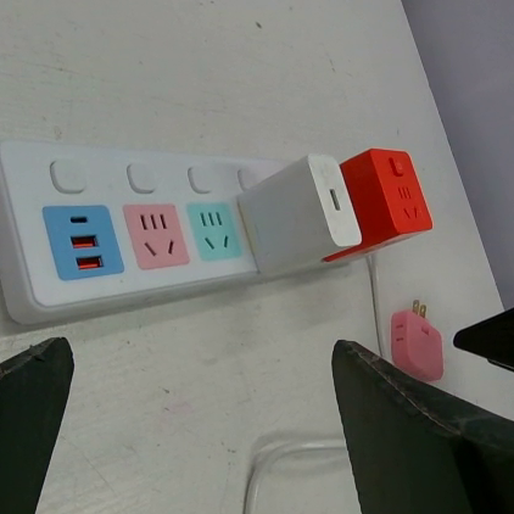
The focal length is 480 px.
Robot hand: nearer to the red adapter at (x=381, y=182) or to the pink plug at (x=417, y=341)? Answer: The red adapter.
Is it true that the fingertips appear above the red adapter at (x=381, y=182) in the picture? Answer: No.
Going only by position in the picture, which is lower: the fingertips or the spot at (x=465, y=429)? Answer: The spot at (x=465, y=429).
